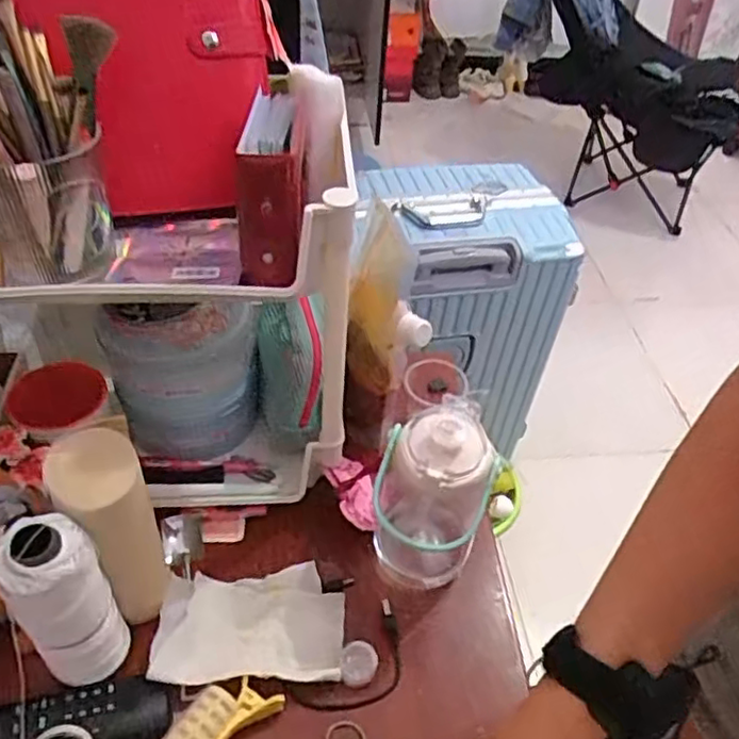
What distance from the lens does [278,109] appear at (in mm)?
445

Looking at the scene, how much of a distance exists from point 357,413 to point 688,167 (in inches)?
86.91

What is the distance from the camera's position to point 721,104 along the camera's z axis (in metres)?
2.385

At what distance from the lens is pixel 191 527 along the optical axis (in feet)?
1.878

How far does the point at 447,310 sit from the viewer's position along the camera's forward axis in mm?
1096

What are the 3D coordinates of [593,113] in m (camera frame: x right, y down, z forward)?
(0.785, -0.897, 2.341)

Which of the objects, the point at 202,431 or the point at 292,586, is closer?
the point at 292,586

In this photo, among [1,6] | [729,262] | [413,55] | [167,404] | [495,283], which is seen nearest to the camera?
[1,6]

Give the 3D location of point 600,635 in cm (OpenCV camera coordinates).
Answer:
(11.8, 13.6, 34.3)

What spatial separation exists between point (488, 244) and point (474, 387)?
30.3 cm

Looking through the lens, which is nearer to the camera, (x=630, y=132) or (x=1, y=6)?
(x=1, y=6)

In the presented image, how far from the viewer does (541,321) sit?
1.184m

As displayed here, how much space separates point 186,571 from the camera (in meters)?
0.571

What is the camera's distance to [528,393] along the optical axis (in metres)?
1.336

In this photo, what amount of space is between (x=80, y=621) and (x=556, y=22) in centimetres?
239.0

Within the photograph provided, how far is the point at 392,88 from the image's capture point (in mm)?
2765

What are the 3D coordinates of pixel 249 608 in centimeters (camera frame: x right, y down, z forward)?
(-9.6, 19.2, 53.8)

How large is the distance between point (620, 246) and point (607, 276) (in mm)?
146

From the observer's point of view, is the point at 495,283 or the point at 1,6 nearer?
the point at 1,6

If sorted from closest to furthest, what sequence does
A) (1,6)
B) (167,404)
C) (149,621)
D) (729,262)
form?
(1,6)
(149,621)
(167,404)
(729,262)

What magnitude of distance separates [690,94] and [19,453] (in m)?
2.498

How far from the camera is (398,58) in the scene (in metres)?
2.616

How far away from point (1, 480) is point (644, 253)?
213.6 cm
